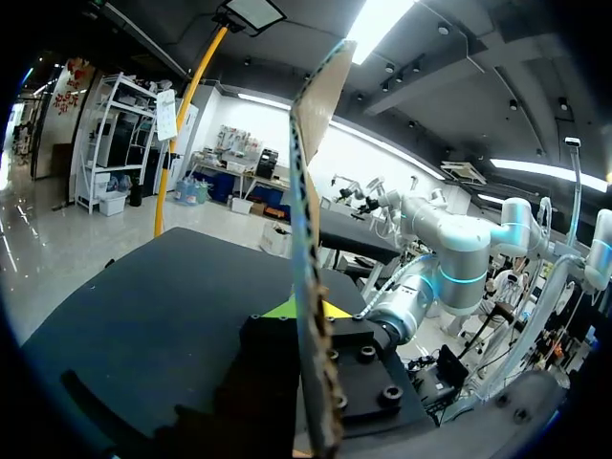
[request] Please tell me whether the spot at pixel (395, 92) or the spot at pixel (262, 182) is farther from the camera.
A. the spot at pixel (395, 92) B. the spot at pixel (262, 182)
[reply] B.
[request] Tell me the distance between the camera and the spot at pixel (220, 297).
A. 0.4 feet B. 1.3 feet C. 0.7 feet D. 2.2 feet
[reply] B.
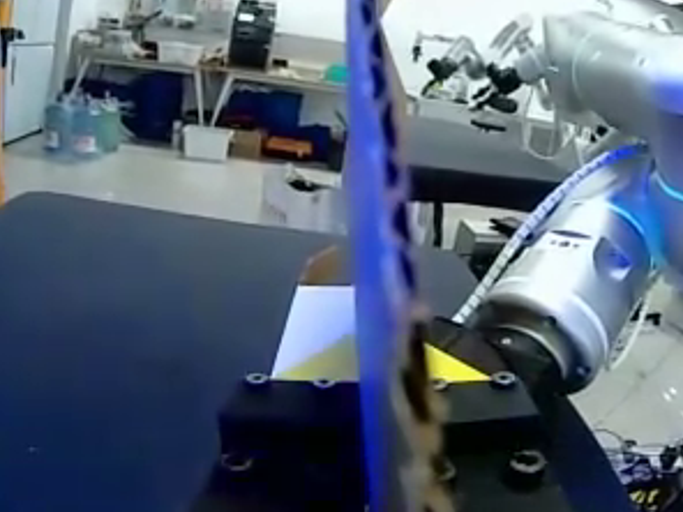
[request] Please tell me whether the spot at pixel (241, 5) or the spot at pixel (310, 467) is farther from the camera.
A. the spot at pixel (310, 467) B. the spot at pixel (241, 5)
[reply] B.
[request] Tell me the distance between the camera and the spot at pixel (79, 8).
A. 12.1 feet B. 17.2 feet
[reply] A.
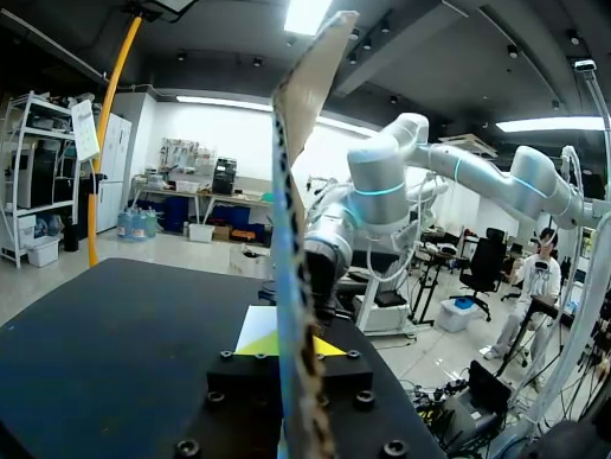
[request] Please tell me whether the spot at pixel (139, 189) or the spot at pixel (439, 134) is farther from the camera.
A. the spot at pixel (439, 134) B. the spot at pixel (139, 189)
[reply] A.
[request] Tell me the distance between the camera and the spot at pixel (203, 374).
A. 0.9 feet B. 1.9 feet
[reply] A.
